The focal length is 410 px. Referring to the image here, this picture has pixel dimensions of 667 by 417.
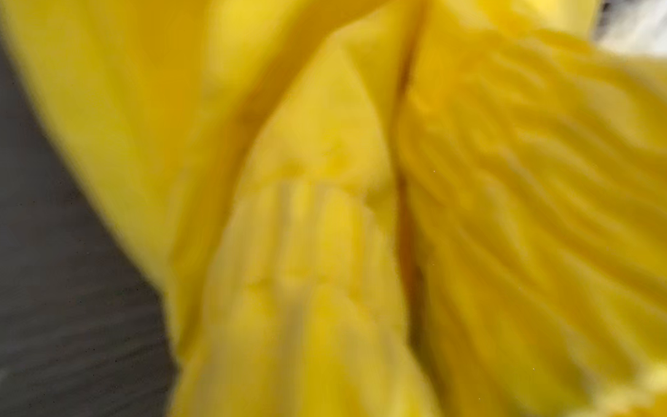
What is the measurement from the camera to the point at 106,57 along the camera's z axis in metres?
0.067

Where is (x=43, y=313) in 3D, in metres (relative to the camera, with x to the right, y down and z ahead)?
(-0.049, 0.017, 0.074)

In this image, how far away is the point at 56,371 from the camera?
0.252ft

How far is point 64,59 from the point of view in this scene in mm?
67

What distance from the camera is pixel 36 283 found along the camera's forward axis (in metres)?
0.072

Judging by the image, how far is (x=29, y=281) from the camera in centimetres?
7.2

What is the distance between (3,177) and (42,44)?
1.9 centimetres

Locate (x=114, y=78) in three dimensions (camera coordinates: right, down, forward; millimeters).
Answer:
(-33, -18, 68)

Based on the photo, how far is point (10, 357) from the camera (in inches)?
2.82

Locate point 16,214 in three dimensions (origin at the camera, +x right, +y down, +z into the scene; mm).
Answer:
(-48, 1, 69)

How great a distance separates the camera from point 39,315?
0.241ft

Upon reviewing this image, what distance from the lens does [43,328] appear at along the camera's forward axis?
74 millimetres

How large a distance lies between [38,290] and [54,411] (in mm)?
22

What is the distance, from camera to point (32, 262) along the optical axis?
0.071 meters
